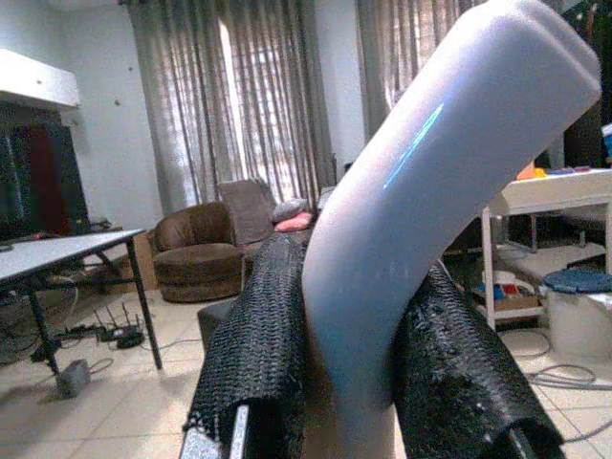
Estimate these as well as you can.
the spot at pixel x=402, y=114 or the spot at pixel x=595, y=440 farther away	the spot at pixel x=595, y=440
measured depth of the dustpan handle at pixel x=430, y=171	2.4 inches
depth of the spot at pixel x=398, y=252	2.5 inches
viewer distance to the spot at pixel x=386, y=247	2.5 inches
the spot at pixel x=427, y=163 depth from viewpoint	2.4 inches
